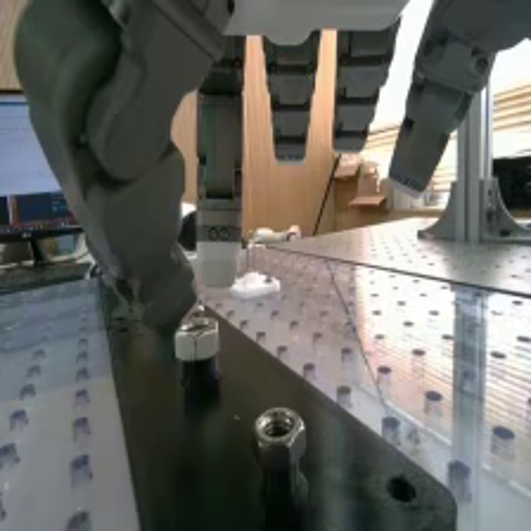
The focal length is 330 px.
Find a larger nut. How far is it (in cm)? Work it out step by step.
Position in the image: (280, 434)
Edge pixels: (257, 438), (304, 438)
Apparent size = 304 − 257 = 47 px
Real size ≈ 1.2 cm
Depth = focal length × real size / apparent size = 330 × 1.2 / 47 = 8.4 cm
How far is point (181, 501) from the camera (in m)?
0.086
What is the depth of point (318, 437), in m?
0.103
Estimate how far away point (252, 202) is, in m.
2.929
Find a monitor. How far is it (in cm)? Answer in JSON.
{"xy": [34, 205], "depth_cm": 91.1}
